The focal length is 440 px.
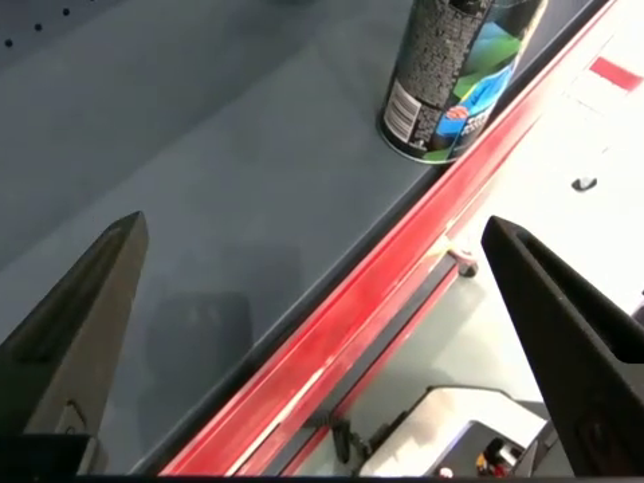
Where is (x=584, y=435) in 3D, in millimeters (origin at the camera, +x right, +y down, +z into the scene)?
(51, 38, 90)

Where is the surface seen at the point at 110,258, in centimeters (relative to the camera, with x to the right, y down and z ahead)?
(-5.2, 0.4, 10.4)

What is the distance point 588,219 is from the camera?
144.5 cm

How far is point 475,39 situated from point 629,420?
19.5 cm

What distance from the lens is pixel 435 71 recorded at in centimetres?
24.3

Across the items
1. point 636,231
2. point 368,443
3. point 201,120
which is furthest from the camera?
point 636,231

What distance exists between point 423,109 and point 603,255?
1341mm

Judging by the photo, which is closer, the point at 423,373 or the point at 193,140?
the point at 193,140

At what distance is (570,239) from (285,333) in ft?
4.543

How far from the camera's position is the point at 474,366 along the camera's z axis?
3.921 feet

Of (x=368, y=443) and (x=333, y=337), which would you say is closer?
(x=333, y=337)

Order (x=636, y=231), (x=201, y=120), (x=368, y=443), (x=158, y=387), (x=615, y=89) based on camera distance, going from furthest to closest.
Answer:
(x=615, y=89)
(x=636, y=231)
(x=368, y=443)
(x=201, y=120)
(x=158, y=387)

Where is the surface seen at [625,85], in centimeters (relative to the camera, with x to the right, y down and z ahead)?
(110.2, -56.9, 170.4)

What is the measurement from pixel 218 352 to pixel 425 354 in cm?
104.8

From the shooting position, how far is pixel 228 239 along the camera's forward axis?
0.849ft

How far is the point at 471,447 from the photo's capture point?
884 mm

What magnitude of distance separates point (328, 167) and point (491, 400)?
0.813 m

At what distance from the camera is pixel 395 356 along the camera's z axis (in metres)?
1.172

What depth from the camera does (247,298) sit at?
241 mm

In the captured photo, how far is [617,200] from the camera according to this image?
147.5cm

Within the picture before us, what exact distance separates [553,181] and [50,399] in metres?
1.696

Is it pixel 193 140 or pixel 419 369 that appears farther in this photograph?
pixel 419 369

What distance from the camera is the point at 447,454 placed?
0.872 m
